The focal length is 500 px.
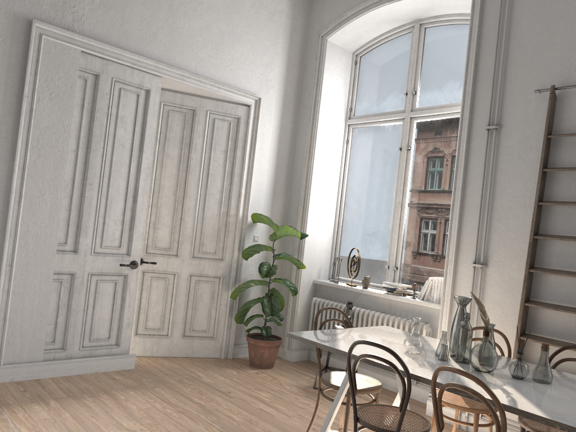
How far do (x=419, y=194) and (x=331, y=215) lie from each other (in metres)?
1.16

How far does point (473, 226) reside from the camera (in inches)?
167

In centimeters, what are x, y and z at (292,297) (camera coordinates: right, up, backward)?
(5, -89, -576)

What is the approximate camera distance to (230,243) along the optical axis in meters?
5.50

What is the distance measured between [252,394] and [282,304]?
1.33 meters

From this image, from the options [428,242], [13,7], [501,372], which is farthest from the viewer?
[428,242]

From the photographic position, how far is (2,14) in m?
3.89

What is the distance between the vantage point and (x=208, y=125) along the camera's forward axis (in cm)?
543

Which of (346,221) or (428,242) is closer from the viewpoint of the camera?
(428,242)

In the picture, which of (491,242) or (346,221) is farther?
(346,221)

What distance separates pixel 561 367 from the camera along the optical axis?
3.64 metres

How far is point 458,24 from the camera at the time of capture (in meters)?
5.12

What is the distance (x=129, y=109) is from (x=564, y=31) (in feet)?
12.2

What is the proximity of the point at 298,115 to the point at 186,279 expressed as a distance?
236cm

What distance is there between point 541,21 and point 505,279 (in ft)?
6.83

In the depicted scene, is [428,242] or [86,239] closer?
[86,239]

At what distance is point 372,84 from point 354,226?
66.6 inches

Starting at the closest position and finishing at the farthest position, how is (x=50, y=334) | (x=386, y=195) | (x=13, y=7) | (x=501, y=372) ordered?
1. (x=501, y=372)
2. (x=13, y=7)
3. (x=50, y=334)
4. (x=386, y=195)

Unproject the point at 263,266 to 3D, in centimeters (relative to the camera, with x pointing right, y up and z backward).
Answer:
(-25, -48, -517)

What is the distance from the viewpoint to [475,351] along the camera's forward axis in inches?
112

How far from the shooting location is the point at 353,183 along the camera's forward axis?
19.5 feet

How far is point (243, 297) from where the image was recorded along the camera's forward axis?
5635 millimetres

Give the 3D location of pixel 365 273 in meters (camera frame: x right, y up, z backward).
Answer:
(0.88, -0.60, -5.68)
